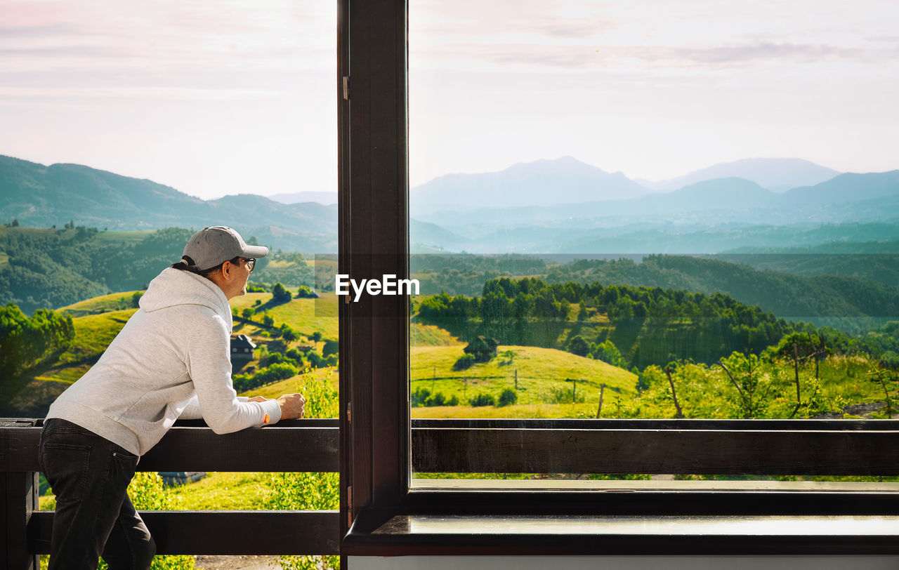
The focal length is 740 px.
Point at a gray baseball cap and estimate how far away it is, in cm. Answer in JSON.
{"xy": [218, 247], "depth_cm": 247.4}
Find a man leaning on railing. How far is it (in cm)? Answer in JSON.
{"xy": [149, 402], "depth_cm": 232.4}
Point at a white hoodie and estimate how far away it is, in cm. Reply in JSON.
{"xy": [166, 370], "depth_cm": 232.7}
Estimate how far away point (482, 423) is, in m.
2.23
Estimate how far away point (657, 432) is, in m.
2.24
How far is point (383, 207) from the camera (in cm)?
212.8
